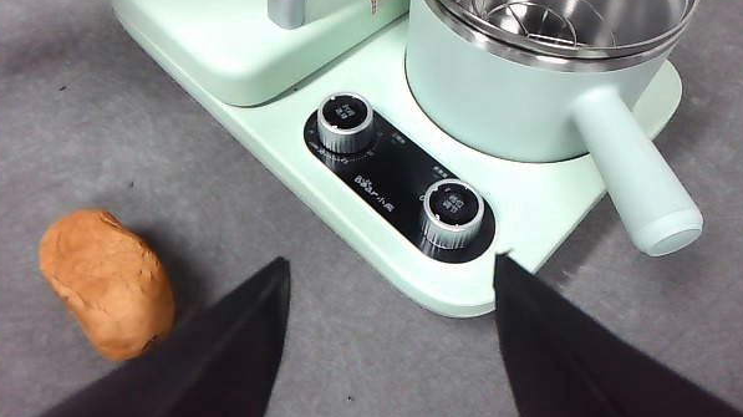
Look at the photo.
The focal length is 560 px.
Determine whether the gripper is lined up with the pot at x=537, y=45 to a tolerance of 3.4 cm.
no

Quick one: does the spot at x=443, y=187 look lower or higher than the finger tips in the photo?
The spot at x=443, y=187 is higher in the photo.

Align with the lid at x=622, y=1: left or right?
right

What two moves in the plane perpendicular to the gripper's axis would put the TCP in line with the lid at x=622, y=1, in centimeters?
Move 14.2 cm to the right and 2.6 cm up.

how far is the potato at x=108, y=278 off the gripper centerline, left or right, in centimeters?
Around 14.7 cm to the left.

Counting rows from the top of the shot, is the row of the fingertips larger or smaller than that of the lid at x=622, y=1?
The row number is larger for the fingertips.

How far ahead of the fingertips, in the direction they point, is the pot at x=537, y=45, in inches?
About 6.4 in, forward only.

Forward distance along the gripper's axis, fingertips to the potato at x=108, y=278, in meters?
The potato at x=108, y=278: 0.144 m.

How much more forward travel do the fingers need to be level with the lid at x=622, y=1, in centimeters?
25.0 cm more.

